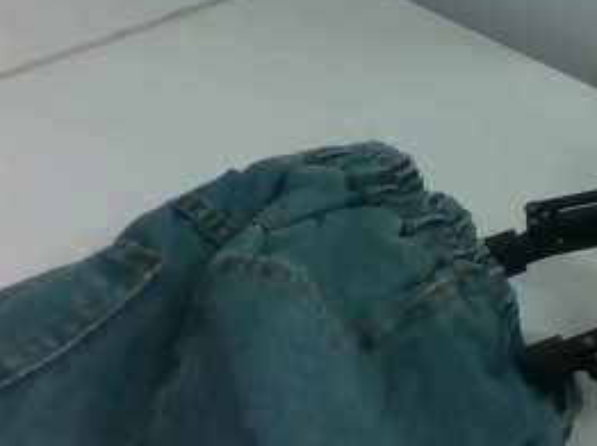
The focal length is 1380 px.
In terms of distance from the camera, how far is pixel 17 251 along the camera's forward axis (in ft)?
1.757

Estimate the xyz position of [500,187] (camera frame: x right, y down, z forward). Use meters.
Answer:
(0.101, -0.018, 0.692)

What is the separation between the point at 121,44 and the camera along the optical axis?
0.717m

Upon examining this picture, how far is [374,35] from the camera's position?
82.2 cm

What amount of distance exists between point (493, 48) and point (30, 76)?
31.9 cm

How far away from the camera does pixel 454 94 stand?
30.70 inches

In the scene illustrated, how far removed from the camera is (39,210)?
1.845 ft

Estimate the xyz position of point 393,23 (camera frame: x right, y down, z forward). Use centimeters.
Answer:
(5.8, -12.3, 84.9)

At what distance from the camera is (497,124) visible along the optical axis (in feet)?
2.490

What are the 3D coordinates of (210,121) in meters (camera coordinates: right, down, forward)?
(-0.042, -0.049, 0.669)

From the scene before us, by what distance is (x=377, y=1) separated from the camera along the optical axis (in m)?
0.872

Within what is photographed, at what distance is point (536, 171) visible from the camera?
71.9 centimetres

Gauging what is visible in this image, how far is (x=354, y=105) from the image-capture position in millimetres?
729
